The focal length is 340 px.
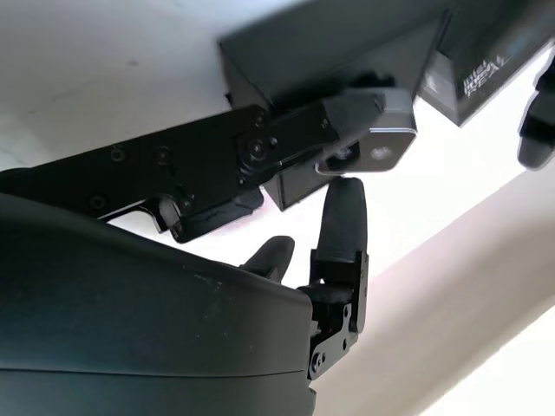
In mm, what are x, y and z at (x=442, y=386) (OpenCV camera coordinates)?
(355, 401, 759)

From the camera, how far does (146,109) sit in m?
0.139

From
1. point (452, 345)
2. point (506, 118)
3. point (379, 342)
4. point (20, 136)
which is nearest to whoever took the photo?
point (20, 136)

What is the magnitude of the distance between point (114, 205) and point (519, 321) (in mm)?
1060

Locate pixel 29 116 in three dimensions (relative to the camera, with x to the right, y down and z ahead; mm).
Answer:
(-88, -32, 116)

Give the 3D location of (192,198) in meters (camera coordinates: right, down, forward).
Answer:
(-0.023, -0.003, 0.084)

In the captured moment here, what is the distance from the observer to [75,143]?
0.435ft

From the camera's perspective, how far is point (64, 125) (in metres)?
0.125

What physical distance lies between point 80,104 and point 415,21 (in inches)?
5.17

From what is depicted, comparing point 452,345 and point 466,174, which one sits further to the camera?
point 452,345

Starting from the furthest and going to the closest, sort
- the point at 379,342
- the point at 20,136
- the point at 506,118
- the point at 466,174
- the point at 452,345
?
1. the point at 452,345
2. the point at 379,342
3. the point at 466,174
4. the point at 506,118
5. the point at 20,136

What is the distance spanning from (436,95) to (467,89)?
0.114 ft

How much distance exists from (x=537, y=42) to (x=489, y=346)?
86.5cm

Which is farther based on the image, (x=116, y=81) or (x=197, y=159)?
(x=116, y=81)

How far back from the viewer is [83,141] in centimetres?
13.4

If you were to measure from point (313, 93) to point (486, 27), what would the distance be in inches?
4.17

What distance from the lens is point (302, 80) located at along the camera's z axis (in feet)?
0.399

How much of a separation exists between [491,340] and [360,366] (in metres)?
0.430

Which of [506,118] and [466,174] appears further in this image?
[466,174]

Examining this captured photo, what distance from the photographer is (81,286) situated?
1.87 inches

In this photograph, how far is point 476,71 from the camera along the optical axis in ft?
0.629

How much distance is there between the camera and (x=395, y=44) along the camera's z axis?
13.5 cm

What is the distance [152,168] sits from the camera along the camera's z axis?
0.259 feet
